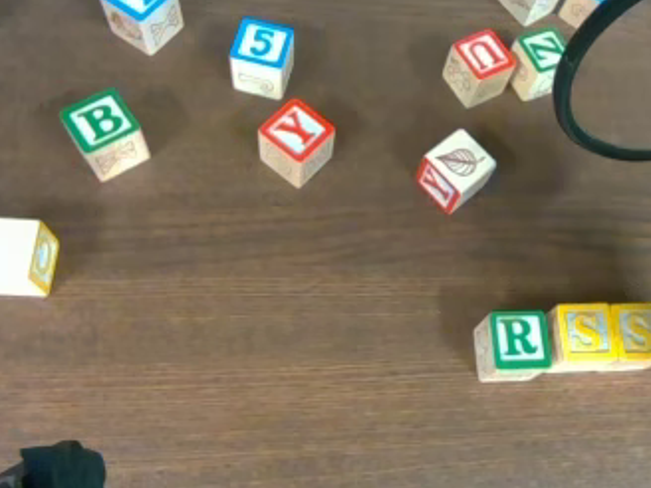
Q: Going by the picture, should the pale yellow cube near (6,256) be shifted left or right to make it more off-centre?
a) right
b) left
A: b)
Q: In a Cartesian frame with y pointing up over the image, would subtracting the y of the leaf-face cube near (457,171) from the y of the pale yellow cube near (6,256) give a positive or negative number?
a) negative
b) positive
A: a)
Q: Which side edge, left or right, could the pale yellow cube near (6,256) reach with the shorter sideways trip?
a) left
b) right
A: a)
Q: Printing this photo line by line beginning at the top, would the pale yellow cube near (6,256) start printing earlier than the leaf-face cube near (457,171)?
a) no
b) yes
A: a)
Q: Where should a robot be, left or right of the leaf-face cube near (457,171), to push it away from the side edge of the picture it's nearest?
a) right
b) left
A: a)
